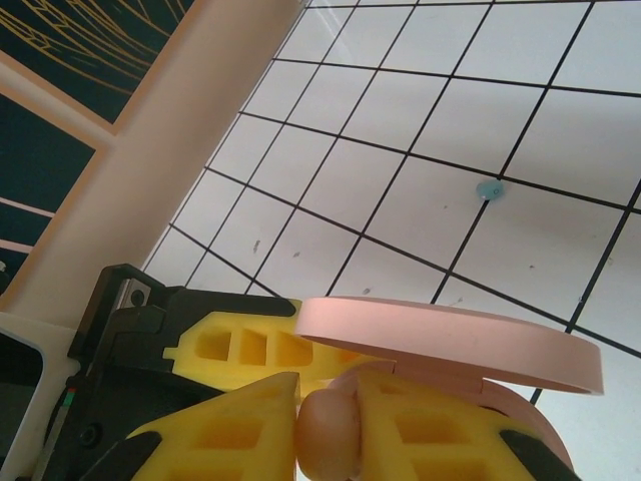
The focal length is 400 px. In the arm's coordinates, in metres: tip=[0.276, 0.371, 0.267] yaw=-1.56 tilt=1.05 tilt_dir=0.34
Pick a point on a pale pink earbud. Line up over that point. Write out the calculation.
Pale pink earbud: pixel (329, 439)
Spot straight below the gripper: (329, 390)
Error right in the image ≈ 0.009 m
Error up in the image ≈ -0.011 m
Image right, in the arm's axes = (cos(yaw), sin(yaw)) = (cos(-1.56), sin(-1.56)) = (0.011, -1.000)
Image up, in the arm's axes = (-sin(yaw), cos(yaw)) = (1.000, 0.011)
Move = error right × image right + error up × image up = 0.009 × (0.011, -1.000) + (-0.011) × (1.000, 0.011) = (-0.011, -0.009) m
New position = tip + move = (0.276, 0.371) + (-0.011, -0.009) = (0.265, 0.362) m
Length of the move = √((-0.011)² + (-0.009)²) = 0.014 m
Lined up before moving (within 0.02 m)? 0.014 < 0.02, so yes
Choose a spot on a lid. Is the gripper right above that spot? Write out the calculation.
Lid: pixel (451, 341)
Spot straight below the gripper: (329, 390)
Error right in the image ≈ 0.034 m
Error up in the image ≈ 0.003 m
Image right, in the arm's axes = (cos(yaw), sin(yaw)) = (cos(-1.56), sin(-1.56)) = (0.011, -1.000)
Image up, in the arm's axes = (-sin(yaw), cos(yaw)) = (1.000, 0.011)
Move = error right × image right + error up × image up = 0.034 × (0.011, -1.000) + 0.003 × (1.000, 0.011) = (0.003, -0.034) m
New position = tip + move = (0.276, 0.371) + (0.003, -0.034) = (0.279, 0.337) m
Length of the move = √(0.003² + (-0.034)²) = 0.034 m
Lined up (within 0.02 m)? 0.034 ≥ 0.02, so no
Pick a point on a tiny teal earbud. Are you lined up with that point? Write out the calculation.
Tiny teal earbud: pixel (489, 189)
Spot straight below the gripper: (329, 390)
Error right in the image ≈ 0.036 m
Error up in the image ≈ 0.198 m
Image right, in the arm's axes = (cos(yaw), sin(yaw)) = (cos(-1.56), sin(-1.56)) = (0.011, -1.000)
Image up, in the arm's axes = (-sin(yaw), cos(yaw)) = (1.000, 0.011)
Move = error right × image right + error up × image up = 0.036 × (0.011, -1.000) + 0.198 × (1.000, 0.011) = (0.198, -0.034) m
New position = tip + move = (0.276, 0.371) + (0.198, -0.034) = (0.474, 0.337) m
Length of the move = √(0.198² + (-0.034)²) = 0.201 m
Lined up (within 0.02 m)? 0.201 ≥ 0.02, so no
